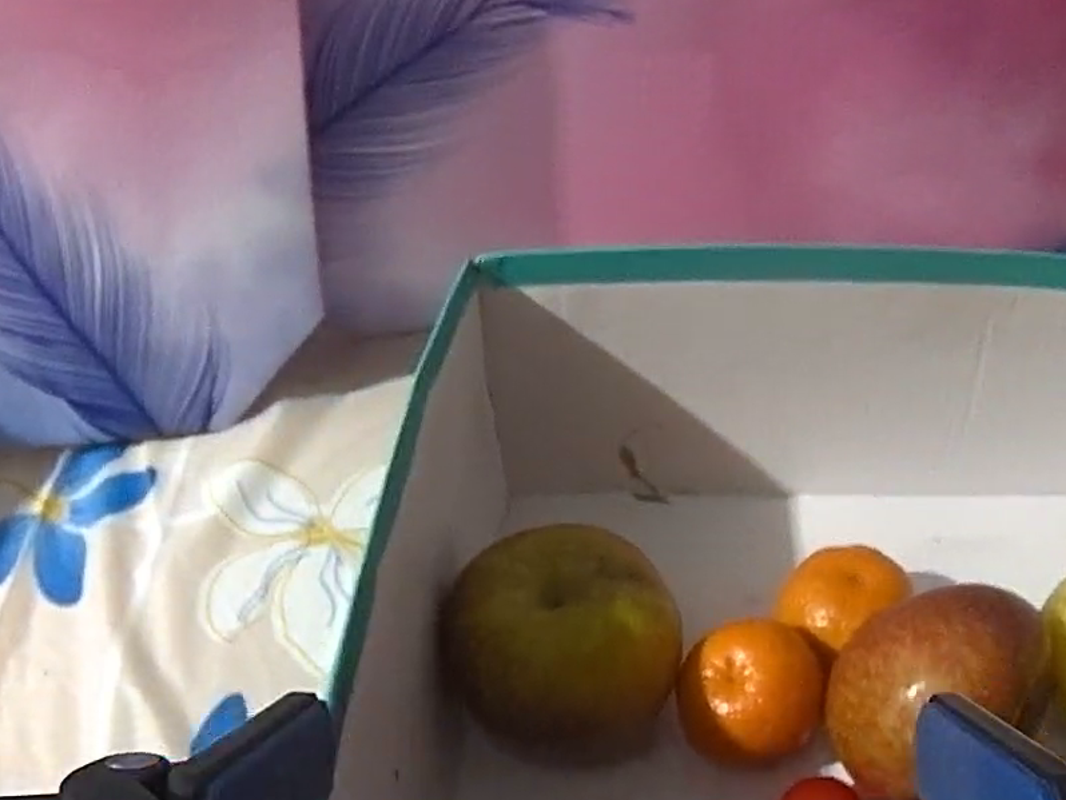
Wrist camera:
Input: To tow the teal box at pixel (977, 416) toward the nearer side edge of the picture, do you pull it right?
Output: yes
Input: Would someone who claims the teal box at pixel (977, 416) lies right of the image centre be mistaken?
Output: no
